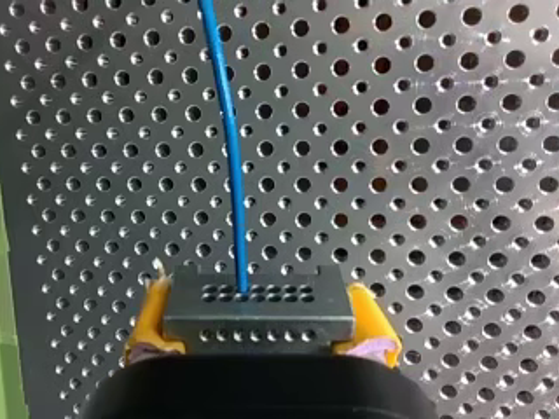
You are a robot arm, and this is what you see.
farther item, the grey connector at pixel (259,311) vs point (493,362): Point (493,362)
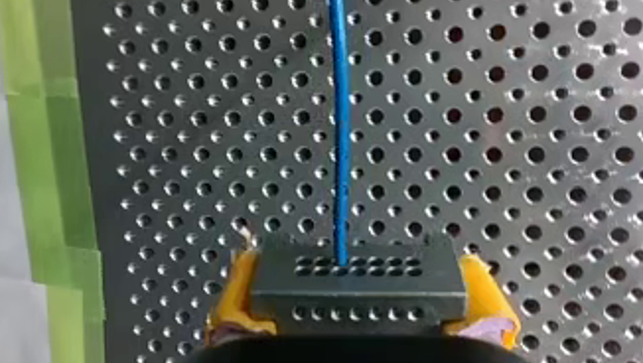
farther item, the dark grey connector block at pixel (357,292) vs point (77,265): Point (77,265)
